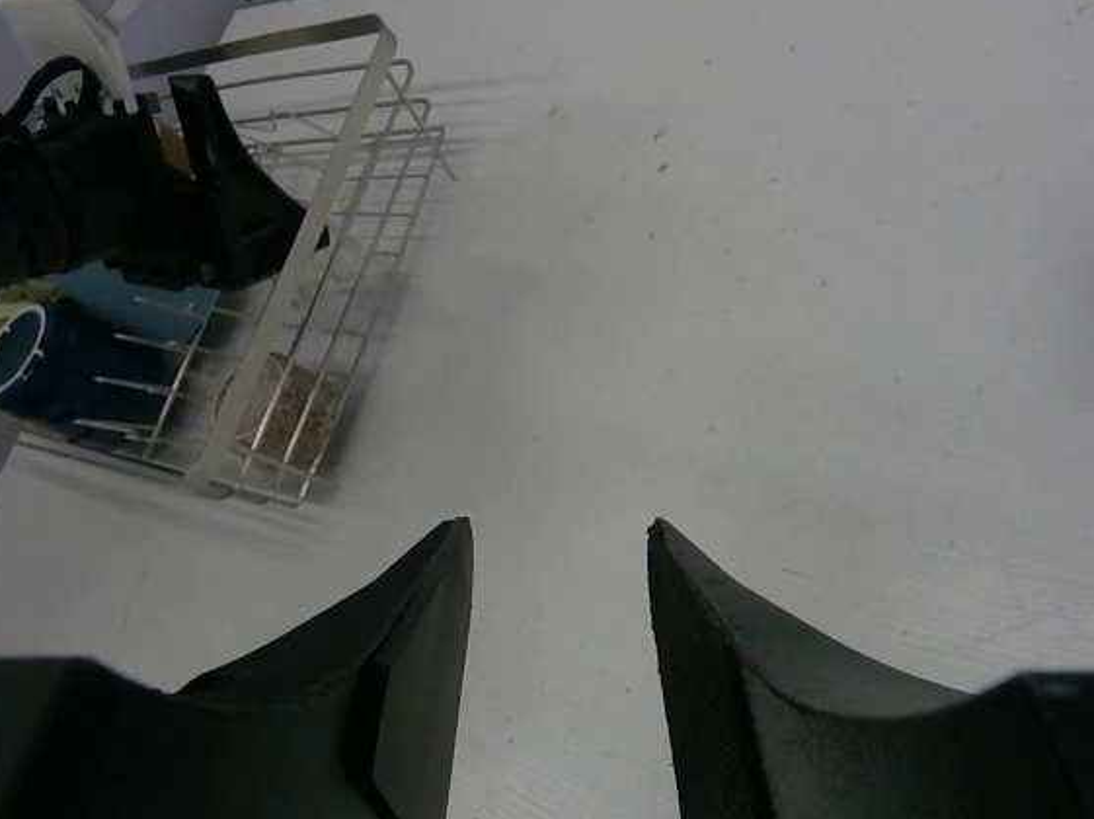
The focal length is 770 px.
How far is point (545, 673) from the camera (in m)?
0.38
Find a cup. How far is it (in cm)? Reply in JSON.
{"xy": [51, 357], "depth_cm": 50.0}
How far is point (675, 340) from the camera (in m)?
0.41
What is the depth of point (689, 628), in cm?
9.9
